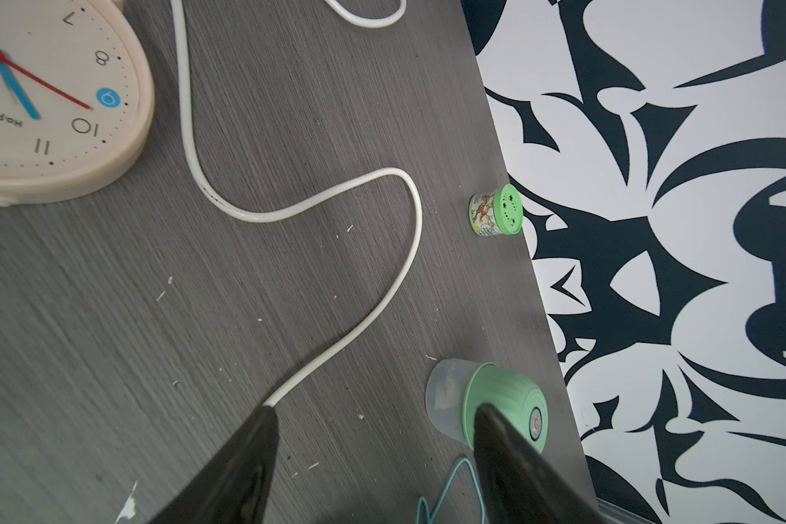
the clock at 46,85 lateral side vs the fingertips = Left
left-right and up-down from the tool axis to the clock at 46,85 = Left: 6.4 inches, up: 3.6 inches
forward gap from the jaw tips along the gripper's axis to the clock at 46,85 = 4.2 inches
